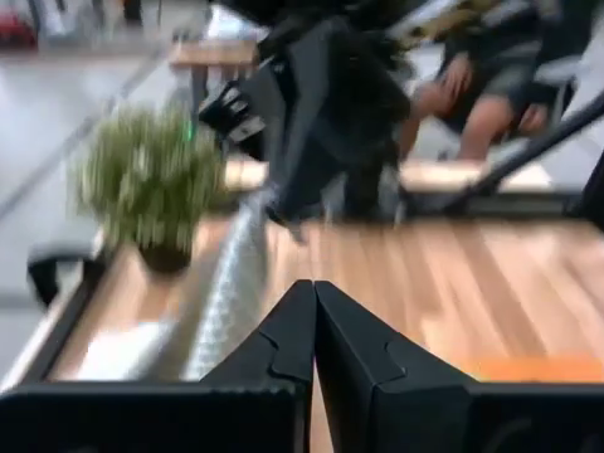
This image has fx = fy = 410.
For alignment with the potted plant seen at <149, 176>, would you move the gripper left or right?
Left.
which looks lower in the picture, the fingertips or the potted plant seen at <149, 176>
The fingertips.
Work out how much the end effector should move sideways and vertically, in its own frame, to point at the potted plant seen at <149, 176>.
15.0 cm left, 3.7 cm down.
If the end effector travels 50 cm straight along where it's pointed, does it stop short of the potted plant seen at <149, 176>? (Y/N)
N.
